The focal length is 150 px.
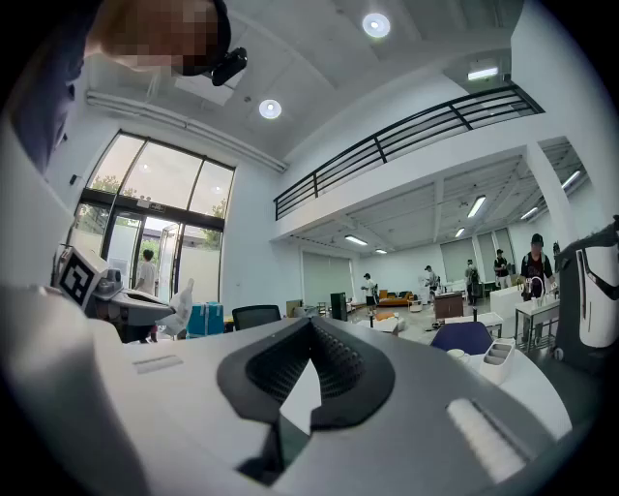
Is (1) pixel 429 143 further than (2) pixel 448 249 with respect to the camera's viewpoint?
No

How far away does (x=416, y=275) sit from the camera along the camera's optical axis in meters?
5.270

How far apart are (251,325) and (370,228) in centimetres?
365.1

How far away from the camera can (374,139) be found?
217.7 cm

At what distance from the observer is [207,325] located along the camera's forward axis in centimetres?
164.7

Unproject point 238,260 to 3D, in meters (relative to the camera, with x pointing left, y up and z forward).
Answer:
(1.689, -0.329, 3.130)

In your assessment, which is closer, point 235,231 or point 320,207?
point 320,207

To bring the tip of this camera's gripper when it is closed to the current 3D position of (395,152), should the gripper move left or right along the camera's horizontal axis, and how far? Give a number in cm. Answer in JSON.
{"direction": "right", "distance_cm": 138.5}

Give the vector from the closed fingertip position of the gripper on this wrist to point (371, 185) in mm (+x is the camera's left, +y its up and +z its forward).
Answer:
(-923, 976, 1947)

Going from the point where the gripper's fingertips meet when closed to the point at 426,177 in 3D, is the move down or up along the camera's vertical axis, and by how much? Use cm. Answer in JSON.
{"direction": "up", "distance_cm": 96.9}

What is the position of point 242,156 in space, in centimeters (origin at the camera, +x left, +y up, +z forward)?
(204.9, 262.2, 365.7)

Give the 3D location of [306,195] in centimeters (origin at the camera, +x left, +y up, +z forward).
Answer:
(14.2, 120.3, 336.0)

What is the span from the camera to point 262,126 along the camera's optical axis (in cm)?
350.2

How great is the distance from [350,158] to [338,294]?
3.969 m

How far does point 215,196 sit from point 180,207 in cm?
91.6

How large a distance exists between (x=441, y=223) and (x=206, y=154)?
22.801ft

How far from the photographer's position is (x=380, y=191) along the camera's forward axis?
1959 mm

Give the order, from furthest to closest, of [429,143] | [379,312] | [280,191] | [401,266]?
[401,266] → [379,312] → [280,191] → [429,143]

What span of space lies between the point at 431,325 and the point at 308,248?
422.3 cm

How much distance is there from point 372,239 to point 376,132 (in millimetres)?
3284

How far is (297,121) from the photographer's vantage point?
3439 mm

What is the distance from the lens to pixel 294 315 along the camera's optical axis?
374.0cm

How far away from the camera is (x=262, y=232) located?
3717 millimetres

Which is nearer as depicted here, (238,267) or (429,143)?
(429,143)

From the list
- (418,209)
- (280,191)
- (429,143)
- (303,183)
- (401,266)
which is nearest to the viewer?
(429,143)

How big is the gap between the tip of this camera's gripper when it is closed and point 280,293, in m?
3.880

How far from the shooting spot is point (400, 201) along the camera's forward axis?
2.563 metres
